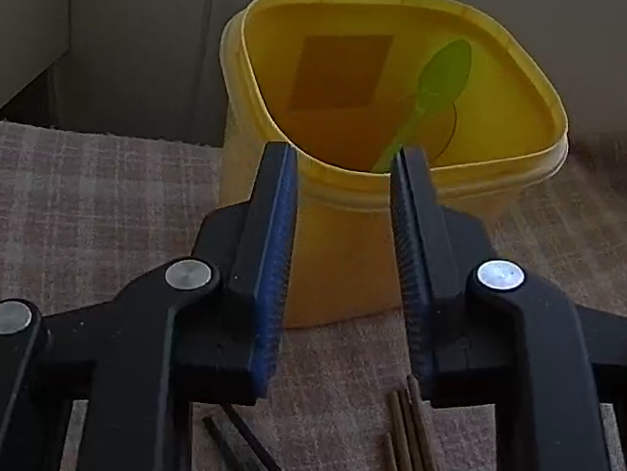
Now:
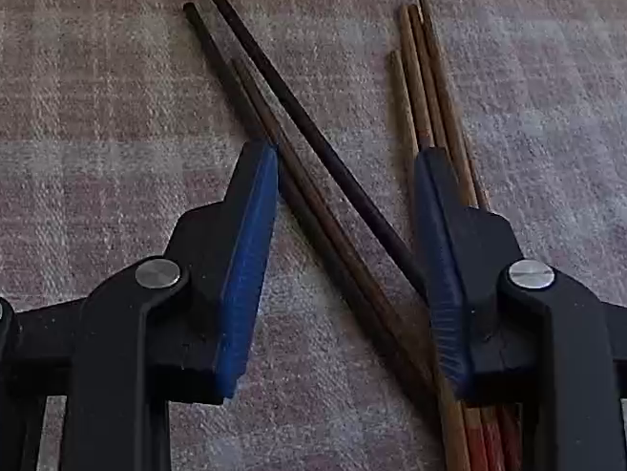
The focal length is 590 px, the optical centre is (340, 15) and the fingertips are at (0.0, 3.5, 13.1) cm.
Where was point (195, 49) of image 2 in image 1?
[214, 452]
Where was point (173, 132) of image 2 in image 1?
out of view
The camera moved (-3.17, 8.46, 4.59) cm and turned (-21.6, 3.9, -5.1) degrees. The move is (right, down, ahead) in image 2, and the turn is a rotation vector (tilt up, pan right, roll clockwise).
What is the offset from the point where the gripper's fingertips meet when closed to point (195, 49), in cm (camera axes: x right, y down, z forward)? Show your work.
Match in image 1: (214, 452)
Lens distortion: too large to triangulate
Depth by eye ≈ 20.2 cm
Right of the camera = (x - centre x) · depth / focal length = (195 - 340) · 20.2 / 590 = -5.0 cm
Down from the camera = (y - centre y) · depth / focal length = (49 - 15) · 20.2 / 590 = 1.2 cm
Offset = (right, down, depth) - fingertips = (-5.0, 1.2, 20.2) - (0.0, 3.5, 13.1) = (-5.0, -2.3, 7.1) cm
If I closed now, would that point be between the fingertips? no
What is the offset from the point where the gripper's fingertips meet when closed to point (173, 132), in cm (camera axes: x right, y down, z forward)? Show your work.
Match in image 1: out of view, so can't triangulate
Depth by eye ≈ 18.3 cm
Right of the camera ≈ -5.4 cm
Down from the camera ≈ 3.8 cm
Offset = (right, down, depth) - fingertips = (-5.4, 3.8, 18.3) - (0.0, 3.5, 13.1) = (-5.4, 0.3, 5.2) cm
If I closed now, would that point be between the fingertips? no
